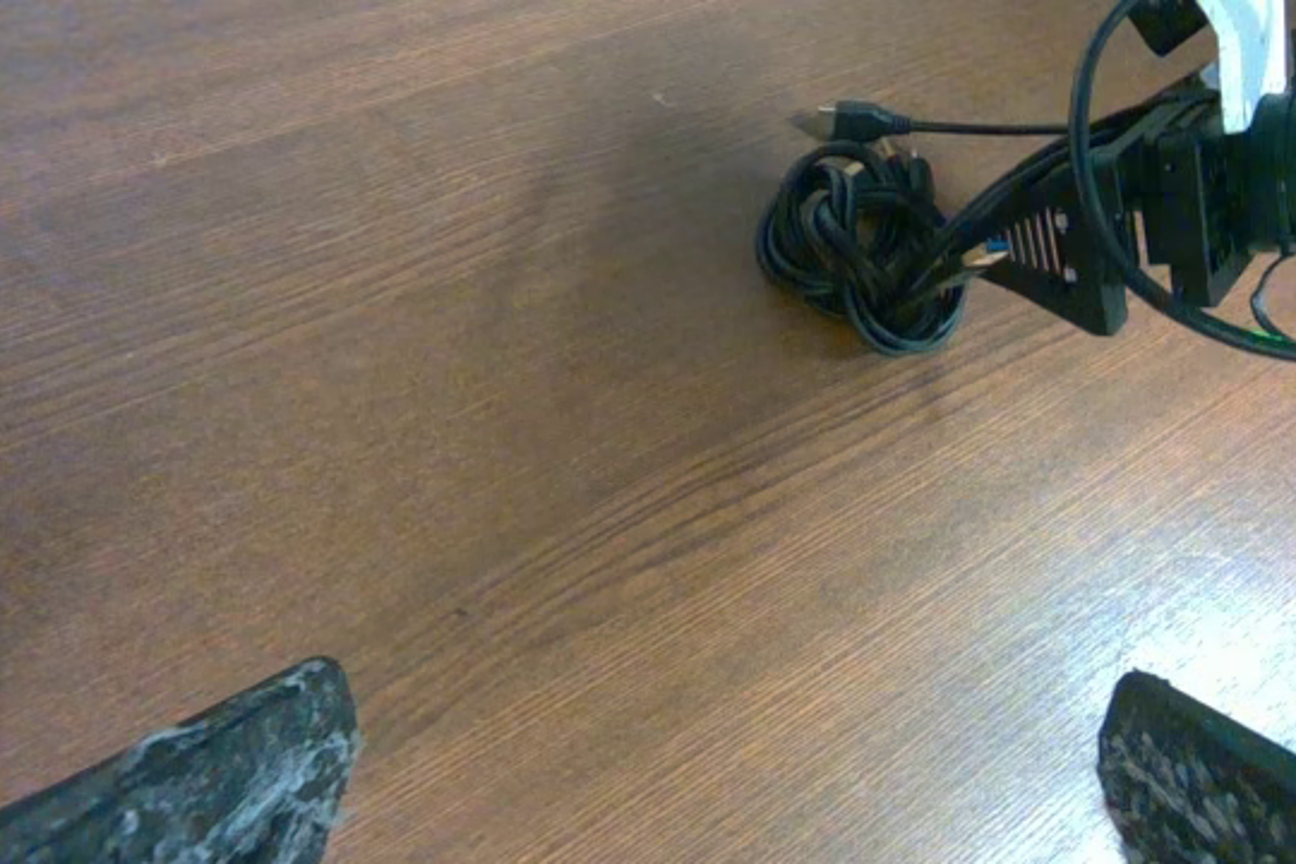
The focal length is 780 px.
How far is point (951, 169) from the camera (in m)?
0.449
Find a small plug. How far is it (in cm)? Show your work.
Pixel: (846, 121)
Opposite edges: (793, 122), (910, 122)
Apparent size = 910 − 793 = 117 px
Physical size ≈ 6.6 cm
Depth = focal length × physical size ÷ apparent size = 780 × 6.6 ÷ 117 = 44.0 cm
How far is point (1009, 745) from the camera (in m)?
0.334
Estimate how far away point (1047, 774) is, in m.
0.333
